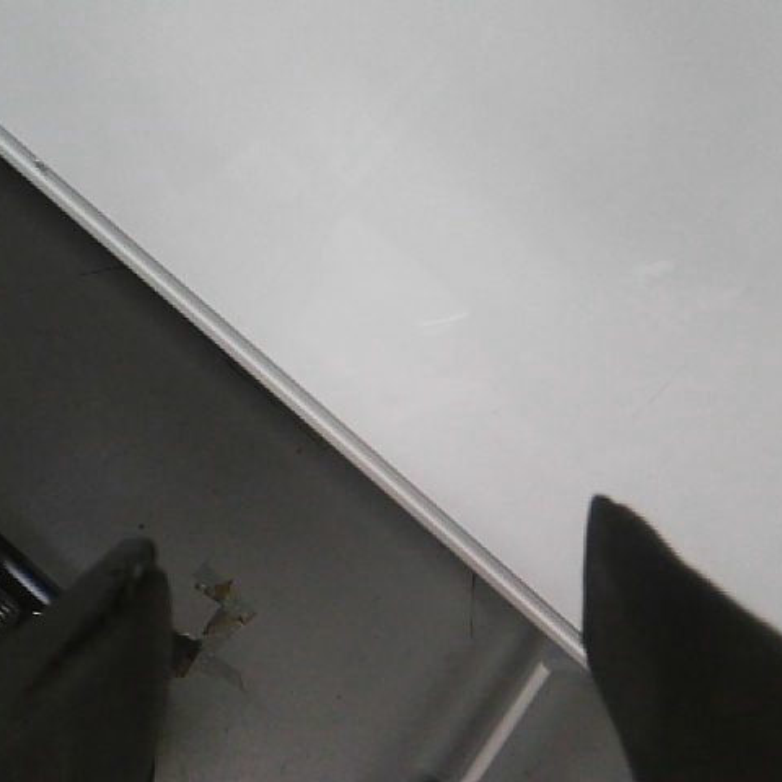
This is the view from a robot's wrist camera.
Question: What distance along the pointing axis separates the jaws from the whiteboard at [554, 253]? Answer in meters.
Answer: 0.269 m

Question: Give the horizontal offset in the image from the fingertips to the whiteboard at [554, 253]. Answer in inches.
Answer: 3.2 in right

